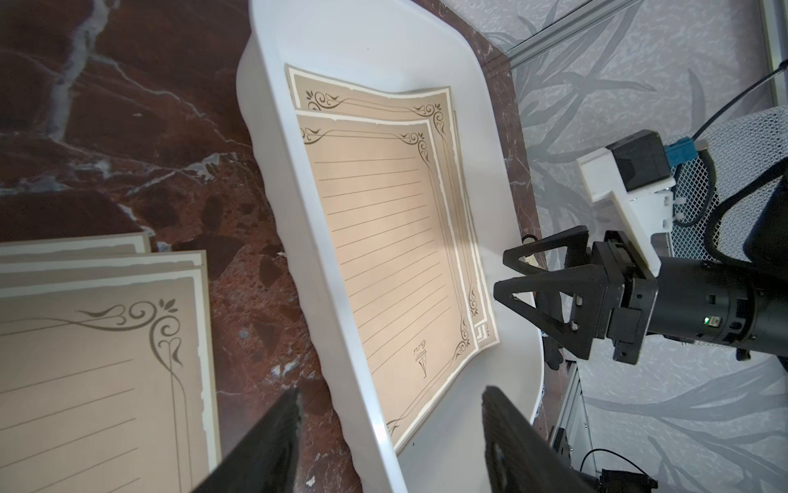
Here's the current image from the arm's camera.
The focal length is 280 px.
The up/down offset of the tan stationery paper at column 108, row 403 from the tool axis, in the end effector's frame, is 2.0 centimeters down.
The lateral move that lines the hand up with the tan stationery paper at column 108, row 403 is 12.0 centimeters to the left.
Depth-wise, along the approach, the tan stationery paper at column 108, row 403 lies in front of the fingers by 1.3 centimeters.
